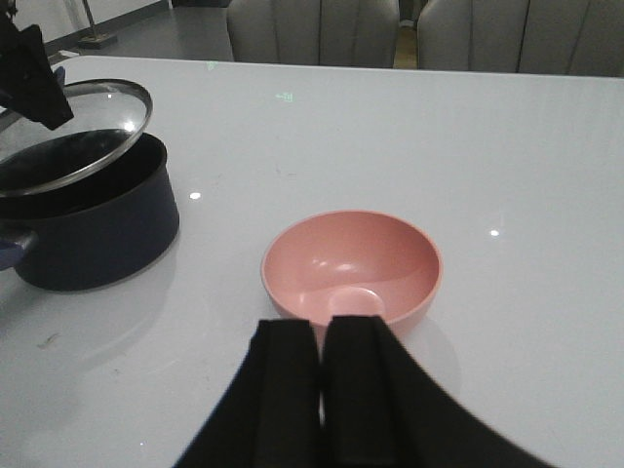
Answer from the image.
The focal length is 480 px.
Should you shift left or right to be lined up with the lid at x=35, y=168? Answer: Left
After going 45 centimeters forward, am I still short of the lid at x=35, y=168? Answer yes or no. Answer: No
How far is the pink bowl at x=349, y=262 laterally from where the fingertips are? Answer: Right by 29 millimeters
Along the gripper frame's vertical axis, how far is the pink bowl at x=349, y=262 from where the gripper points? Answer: Down by 106 millimeters
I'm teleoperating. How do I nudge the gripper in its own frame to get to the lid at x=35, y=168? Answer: Left by 254 millimeters, then down by 37 millimeters, then forward by 329 millimeters
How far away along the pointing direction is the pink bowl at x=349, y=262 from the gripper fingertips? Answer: 277 millimeters
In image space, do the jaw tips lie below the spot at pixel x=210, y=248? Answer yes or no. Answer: Yes
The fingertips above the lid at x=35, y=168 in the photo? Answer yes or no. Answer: No
